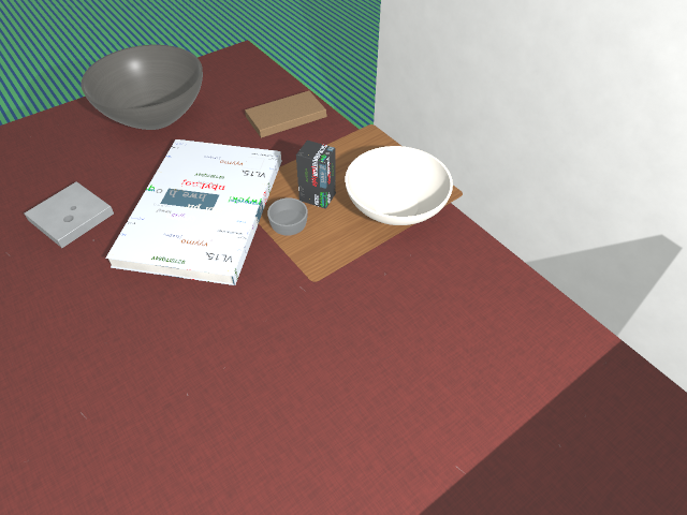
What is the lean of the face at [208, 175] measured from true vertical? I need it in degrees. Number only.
90
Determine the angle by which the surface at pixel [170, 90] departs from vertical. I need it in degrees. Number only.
47
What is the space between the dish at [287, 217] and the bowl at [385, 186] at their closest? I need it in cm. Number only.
6.1
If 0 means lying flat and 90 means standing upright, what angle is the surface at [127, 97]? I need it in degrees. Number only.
44
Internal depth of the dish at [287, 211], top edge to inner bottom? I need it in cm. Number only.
1.9
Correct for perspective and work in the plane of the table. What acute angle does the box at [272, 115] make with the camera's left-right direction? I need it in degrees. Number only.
29
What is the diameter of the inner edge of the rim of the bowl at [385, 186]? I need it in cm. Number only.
14.2
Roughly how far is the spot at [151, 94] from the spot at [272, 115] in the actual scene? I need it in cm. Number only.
22.5
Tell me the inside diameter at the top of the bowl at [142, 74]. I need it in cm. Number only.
18.1
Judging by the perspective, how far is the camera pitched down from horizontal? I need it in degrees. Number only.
50
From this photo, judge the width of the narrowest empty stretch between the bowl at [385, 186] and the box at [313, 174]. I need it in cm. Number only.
1.7
